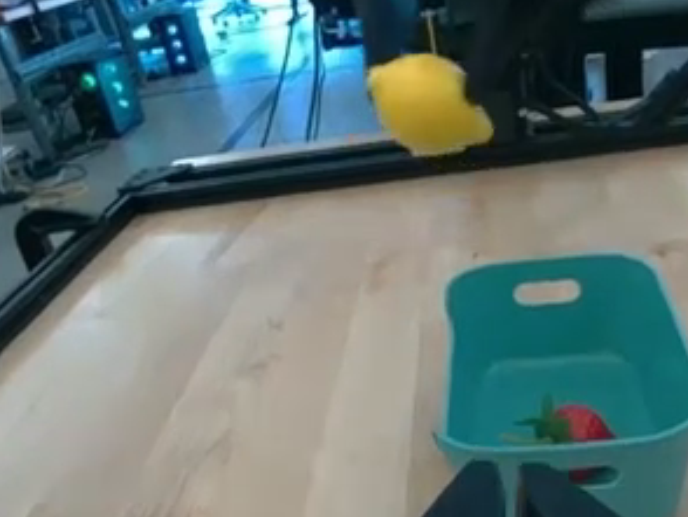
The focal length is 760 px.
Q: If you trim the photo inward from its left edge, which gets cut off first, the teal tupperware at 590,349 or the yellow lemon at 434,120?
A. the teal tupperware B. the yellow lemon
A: B
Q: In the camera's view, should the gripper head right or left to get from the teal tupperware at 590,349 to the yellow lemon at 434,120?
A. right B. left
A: B
